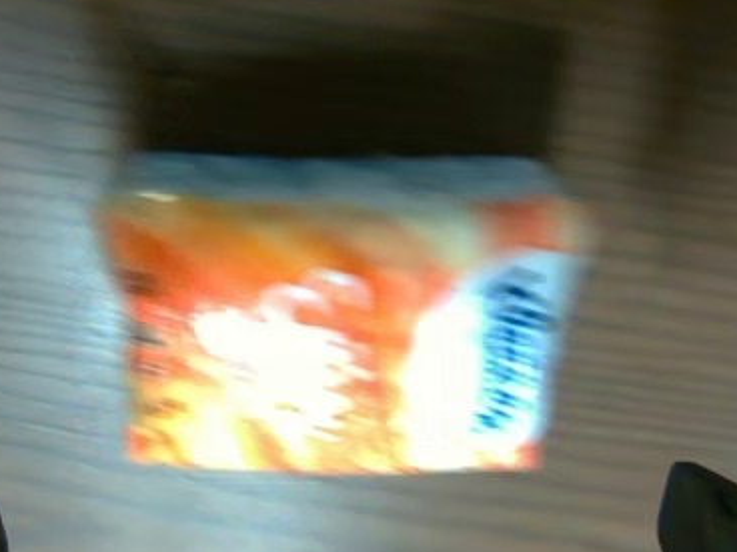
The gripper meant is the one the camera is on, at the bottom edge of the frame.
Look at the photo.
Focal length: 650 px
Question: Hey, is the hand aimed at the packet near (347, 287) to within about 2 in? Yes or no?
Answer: yes

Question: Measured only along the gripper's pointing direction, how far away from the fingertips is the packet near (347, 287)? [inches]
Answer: 0.5 in

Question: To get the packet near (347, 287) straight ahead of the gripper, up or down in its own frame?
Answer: up

